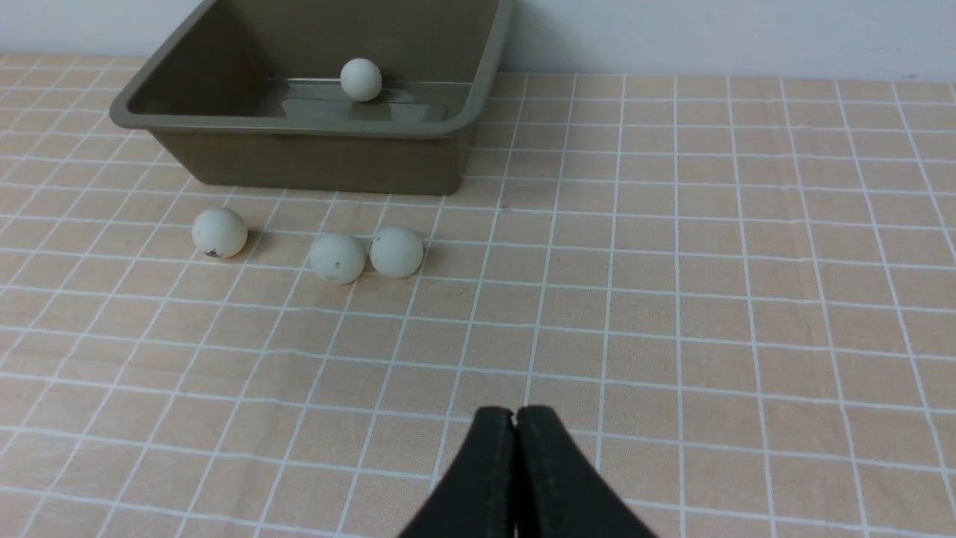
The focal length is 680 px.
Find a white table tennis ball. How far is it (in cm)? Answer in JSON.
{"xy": [220, 232], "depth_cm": 52.7}
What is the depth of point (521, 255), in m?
0.520
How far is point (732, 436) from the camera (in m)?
0.402
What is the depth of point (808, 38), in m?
0.608
